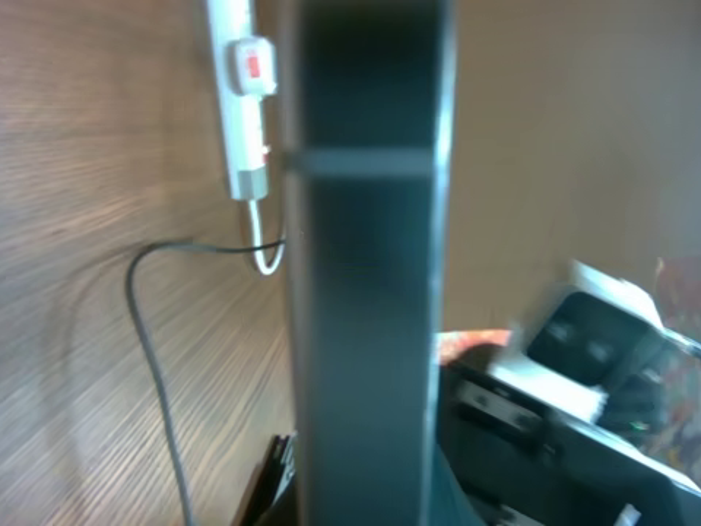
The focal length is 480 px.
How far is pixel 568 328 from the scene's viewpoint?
0.19 metres

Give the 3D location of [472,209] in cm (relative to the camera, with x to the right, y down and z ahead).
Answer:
(22.5, -9.8, 85.8)

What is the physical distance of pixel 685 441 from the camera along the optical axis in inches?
101.36

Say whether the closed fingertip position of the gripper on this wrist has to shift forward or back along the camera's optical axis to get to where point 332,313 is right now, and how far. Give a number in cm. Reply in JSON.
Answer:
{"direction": "back", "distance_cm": 4.1}

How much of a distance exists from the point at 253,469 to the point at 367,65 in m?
0.55

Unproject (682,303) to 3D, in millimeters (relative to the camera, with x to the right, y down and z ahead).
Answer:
(1694, 205, 2290)

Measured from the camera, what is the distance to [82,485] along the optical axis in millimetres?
265

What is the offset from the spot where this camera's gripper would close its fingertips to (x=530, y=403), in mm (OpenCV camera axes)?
(73, 27, 106)

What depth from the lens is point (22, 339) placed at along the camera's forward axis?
0.748 feet

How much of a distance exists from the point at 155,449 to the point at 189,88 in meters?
0.28

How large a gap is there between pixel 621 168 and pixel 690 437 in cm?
256.5

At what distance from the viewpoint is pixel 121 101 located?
30.5 cm

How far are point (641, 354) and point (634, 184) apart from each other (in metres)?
0.76

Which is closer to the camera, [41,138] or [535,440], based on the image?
[535,440]

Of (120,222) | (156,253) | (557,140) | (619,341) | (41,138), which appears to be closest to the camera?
(619,341)

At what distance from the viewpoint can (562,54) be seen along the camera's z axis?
0.75m

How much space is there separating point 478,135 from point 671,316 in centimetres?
212.6

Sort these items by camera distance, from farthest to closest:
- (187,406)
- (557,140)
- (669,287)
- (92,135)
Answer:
(669,287)
(557,140)
(187,406)
(92,135)

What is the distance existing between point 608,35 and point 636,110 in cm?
13.3

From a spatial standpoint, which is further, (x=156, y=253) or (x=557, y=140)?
(x=557, y=140)

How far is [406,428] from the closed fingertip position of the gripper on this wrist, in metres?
0.04

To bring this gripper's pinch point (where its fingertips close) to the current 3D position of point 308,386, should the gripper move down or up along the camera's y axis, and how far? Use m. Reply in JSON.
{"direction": "up", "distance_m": 0.019}

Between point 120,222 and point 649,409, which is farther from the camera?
point 120,222

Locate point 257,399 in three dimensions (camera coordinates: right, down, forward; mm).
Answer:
(-105, 156, 547)

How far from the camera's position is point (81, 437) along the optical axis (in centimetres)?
26.4

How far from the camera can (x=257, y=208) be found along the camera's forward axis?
1.808ft

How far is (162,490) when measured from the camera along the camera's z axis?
1.130 ft
